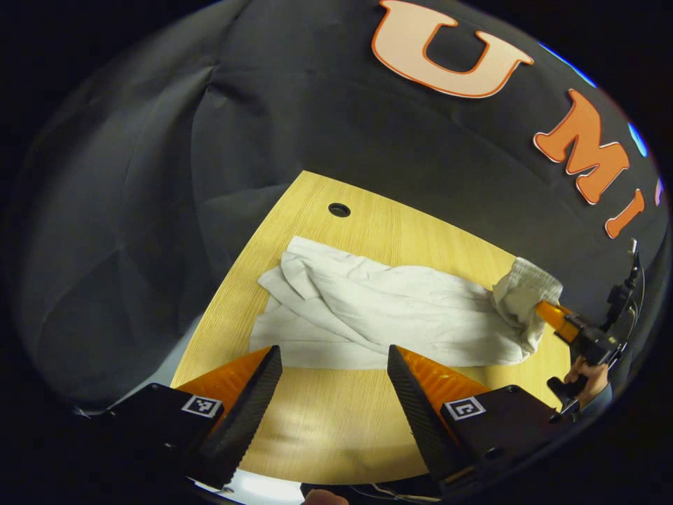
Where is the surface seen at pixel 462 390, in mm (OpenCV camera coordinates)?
(64, 78, 79)

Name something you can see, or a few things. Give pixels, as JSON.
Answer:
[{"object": "wooden table", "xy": [322, 420]}]

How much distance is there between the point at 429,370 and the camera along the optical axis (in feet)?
0.35

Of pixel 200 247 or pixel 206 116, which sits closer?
pixel 206 116

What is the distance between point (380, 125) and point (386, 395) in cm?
57.9

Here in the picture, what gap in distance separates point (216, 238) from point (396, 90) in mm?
692

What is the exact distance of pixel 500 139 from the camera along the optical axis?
0.34 m

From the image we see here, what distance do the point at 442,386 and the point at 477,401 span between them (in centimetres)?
2.8

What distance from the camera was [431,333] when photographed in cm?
32.6

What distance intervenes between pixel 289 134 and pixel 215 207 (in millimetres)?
326

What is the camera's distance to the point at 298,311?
0.992ft

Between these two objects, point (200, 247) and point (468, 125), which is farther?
point (200, 247)

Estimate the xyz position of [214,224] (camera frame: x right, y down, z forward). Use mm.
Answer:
(-382, -100, 627)

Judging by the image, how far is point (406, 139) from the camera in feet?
1.42

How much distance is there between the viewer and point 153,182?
0.39 metres

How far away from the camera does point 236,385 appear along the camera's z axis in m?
0.09

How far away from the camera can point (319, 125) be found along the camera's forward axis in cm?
45.7

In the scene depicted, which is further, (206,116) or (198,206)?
(198,206)
